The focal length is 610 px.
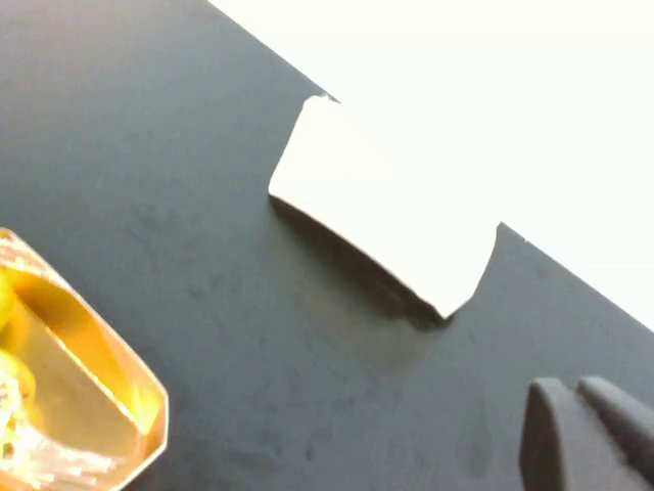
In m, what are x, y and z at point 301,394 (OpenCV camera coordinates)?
(-0.010, 0.087, 0.375)

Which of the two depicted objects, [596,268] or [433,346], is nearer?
[433,346]

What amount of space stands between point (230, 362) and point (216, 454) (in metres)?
0.057

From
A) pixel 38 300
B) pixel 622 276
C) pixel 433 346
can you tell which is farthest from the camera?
pixel 622 276

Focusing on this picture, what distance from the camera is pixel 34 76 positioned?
0.484m

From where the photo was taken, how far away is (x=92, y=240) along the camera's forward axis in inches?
15.63

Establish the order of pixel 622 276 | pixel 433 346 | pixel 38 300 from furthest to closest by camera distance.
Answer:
pixel 622 276, pixel 433 346, pixel 38 300

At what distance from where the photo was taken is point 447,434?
1.305 ft

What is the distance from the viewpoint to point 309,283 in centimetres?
43.5

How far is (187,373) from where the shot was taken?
359 mm

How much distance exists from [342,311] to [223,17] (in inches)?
14.09

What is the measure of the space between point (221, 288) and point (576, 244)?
36.8 centimetres

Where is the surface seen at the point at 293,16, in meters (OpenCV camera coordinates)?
(-0.027, -0.259, 0.679)

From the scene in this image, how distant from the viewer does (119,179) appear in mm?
439

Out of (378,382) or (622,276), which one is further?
(622,276)

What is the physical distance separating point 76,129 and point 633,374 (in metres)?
0.473

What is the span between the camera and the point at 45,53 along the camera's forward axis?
0.504 metres

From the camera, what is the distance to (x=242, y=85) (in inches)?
22.24

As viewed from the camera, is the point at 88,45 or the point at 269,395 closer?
the point at 269,395

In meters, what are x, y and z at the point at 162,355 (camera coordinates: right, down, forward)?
(-0.091, 0.060, 0.361)

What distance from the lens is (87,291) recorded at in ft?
1.213

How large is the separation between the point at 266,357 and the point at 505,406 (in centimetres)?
17.4

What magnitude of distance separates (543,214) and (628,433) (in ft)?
1.788
